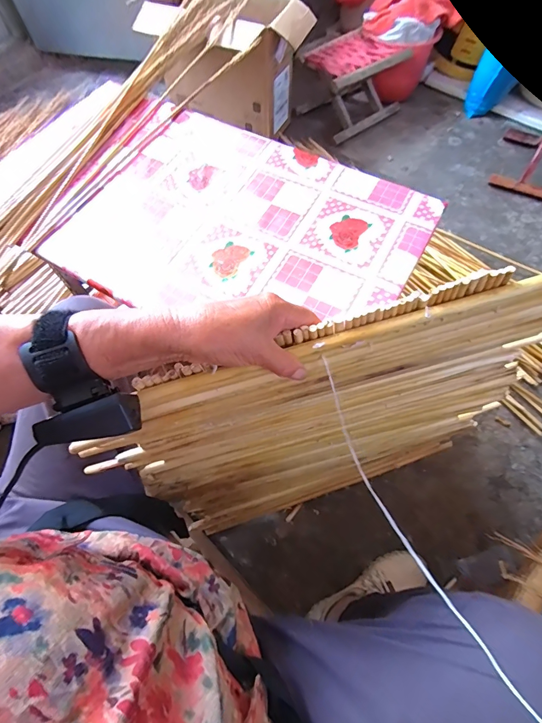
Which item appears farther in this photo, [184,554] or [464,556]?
[464,556]

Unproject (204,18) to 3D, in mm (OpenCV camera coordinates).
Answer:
(-153, -791, 845)

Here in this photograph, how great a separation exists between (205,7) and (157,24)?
0.172 meters

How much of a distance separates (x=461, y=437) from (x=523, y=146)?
0.895m

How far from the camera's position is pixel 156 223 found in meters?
0.637

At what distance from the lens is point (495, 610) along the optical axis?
1.057 feet

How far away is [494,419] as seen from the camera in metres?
0.769

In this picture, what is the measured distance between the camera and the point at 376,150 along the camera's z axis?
1093mm

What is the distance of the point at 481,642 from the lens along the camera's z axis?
0.294 meters

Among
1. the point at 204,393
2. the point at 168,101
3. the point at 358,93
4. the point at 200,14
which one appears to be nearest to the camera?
the point at 204,393

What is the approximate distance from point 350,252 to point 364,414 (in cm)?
28.5

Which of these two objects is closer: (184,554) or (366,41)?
(184,554)

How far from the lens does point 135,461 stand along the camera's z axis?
0.409 metres

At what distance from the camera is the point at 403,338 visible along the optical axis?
0.326 metres

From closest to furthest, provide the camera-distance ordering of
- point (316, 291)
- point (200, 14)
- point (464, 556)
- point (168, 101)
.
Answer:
point (316, 291), point (464, 556), point (168, 101), point (200, 14)

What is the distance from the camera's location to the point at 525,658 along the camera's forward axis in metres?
0.284

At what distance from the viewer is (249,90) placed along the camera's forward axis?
0.981 metres

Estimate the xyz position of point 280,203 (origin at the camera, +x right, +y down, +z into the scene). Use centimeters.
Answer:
(1.7, -27.8, 64.7)

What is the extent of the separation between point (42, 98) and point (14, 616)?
1533mm

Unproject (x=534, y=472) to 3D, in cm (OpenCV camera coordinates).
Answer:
(52.3, 22.1, 72.8)

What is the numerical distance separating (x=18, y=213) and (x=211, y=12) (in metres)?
0.664

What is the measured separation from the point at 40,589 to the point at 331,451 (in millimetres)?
418

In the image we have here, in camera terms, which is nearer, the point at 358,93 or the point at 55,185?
the point at 55,185
